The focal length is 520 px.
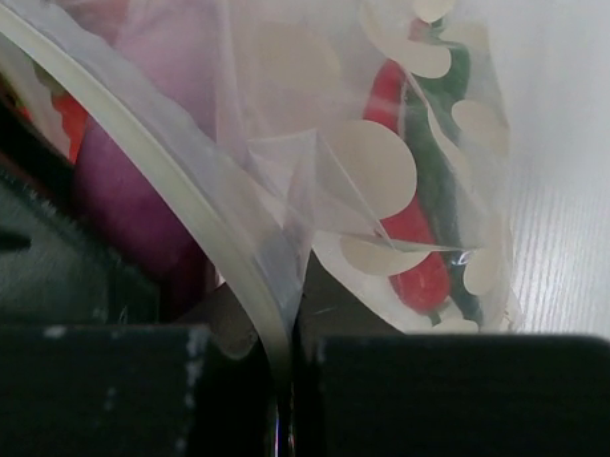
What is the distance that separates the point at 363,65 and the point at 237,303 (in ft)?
0.966

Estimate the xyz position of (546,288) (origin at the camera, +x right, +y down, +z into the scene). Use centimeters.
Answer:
(16.2, 4.0, 35.6)

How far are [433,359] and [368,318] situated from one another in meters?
0.057

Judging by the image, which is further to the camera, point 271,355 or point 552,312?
point 552,312

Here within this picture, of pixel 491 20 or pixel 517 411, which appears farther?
pixel 491 20

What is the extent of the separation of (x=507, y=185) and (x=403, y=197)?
0.259 feet

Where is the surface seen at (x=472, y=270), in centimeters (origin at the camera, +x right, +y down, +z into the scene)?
(11.3, 2.8, 35.8)

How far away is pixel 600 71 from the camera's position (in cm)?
34.9

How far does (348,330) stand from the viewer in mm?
84

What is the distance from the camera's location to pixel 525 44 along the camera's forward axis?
35.8cm

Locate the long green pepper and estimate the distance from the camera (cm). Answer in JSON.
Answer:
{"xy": [448, 117], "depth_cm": 36.5}

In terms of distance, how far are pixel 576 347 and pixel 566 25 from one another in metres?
0.386

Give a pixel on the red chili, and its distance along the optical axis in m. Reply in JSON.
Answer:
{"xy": [423, 269], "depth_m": 0.342}

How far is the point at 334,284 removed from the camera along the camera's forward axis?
11.2cm

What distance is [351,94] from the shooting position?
0.347 metres

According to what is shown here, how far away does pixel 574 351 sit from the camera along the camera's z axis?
3.5cm

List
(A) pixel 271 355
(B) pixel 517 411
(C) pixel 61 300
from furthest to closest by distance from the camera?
(C) pixel 61 300 → (A) pixel 271 355 → (B) pixel 517 411

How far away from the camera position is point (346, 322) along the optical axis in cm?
8.9

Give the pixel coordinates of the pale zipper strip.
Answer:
[133, 130]

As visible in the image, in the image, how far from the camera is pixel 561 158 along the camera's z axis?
0.354m

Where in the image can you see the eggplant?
(166, 51)
